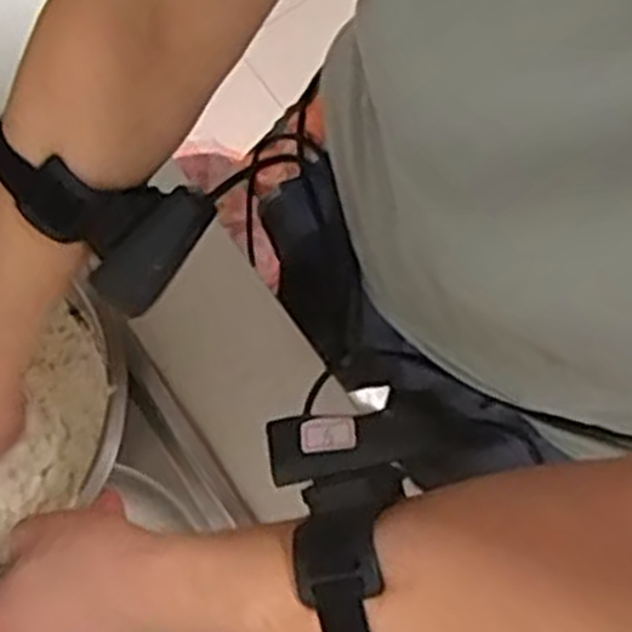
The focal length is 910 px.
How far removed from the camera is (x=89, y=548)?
1.420 feet

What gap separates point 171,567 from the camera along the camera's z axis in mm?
411

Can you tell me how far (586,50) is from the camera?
26.5 cm

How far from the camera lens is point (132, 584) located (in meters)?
0.417

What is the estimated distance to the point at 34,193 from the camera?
419 millimetres

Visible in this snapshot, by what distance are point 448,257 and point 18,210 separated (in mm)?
210

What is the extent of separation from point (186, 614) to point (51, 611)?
7.3cm

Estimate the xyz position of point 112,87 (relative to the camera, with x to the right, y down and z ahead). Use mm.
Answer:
(-90, -101, 388)

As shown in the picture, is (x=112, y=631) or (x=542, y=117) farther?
(x=112, y=631)

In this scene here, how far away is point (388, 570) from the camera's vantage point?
1.221 ft

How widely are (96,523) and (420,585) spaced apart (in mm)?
166

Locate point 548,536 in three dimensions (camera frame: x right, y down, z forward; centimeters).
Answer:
(8.1, 7.7, 35.2)

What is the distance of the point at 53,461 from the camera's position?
582 mm

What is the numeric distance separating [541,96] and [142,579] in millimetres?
268

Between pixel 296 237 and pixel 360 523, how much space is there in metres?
0.295

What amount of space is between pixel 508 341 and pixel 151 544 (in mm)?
193

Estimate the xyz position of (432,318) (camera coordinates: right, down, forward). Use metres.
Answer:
(0.062, 0.000, 0.518)

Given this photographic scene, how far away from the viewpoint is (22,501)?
0.588 meters

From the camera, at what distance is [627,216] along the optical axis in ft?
0.980
